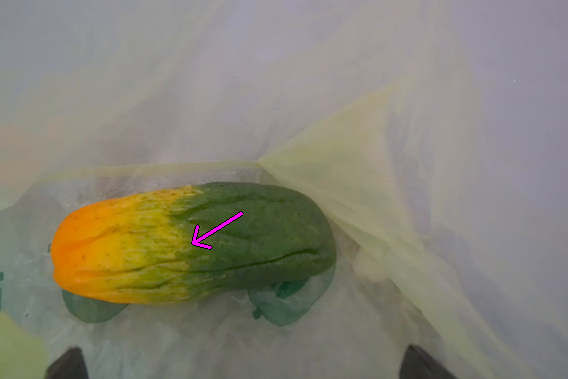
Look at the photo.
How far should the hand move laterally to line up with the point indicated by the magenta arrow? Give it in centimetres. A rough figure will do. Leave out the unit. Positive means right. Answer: -2
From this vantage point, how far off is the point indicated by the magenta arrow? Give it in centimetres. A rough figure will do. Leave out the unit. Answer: 14
